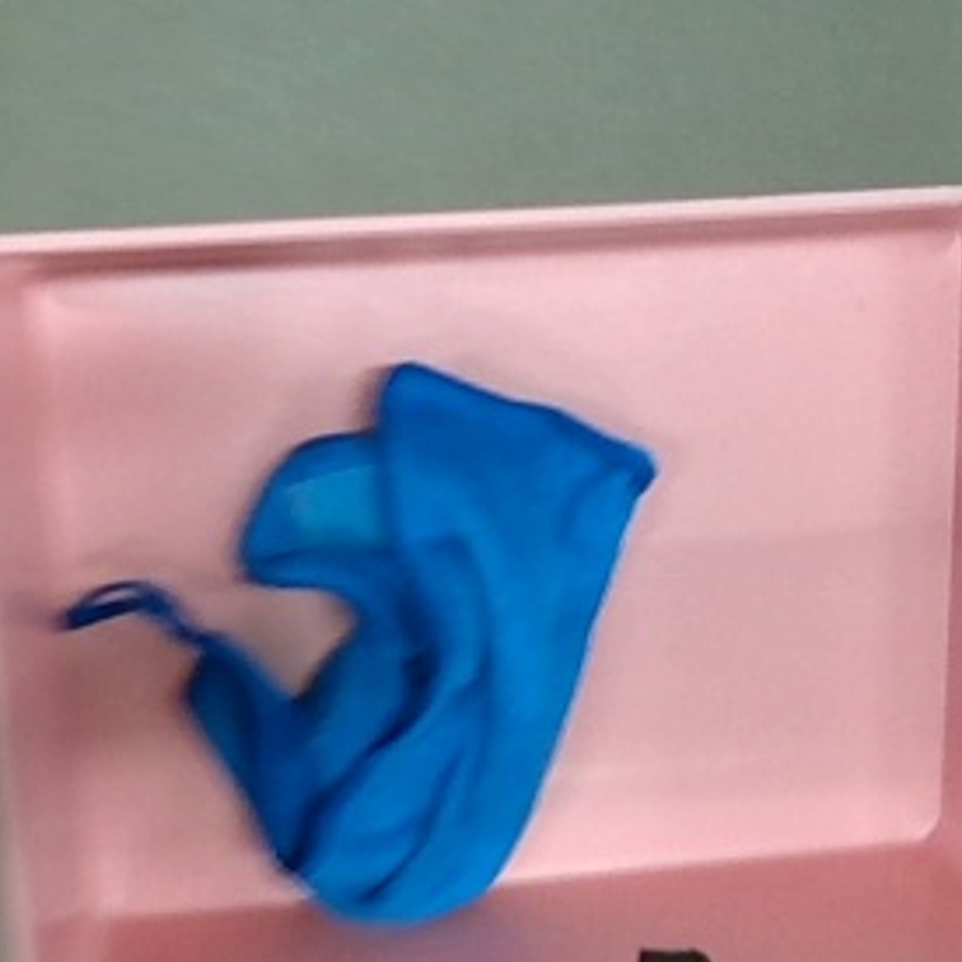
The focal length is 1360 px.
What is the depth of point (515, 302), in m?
0.427
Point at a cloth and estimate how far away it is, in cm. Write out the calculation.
Position in the image: (463, 522)
Endpoints: (240, 783), (620, 441)
Size in pixels = sqrt((620 - 240)^2 + (783 - 441)^2) = 511 px
Actual size: about 16.4 cm
Distance from the camera = focal length * actual size / size in pixels = 1360 * 16.4 / 511 = 43.6 cm
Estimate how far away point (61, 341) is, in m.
0.419
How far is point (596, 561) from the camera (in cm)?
43.0
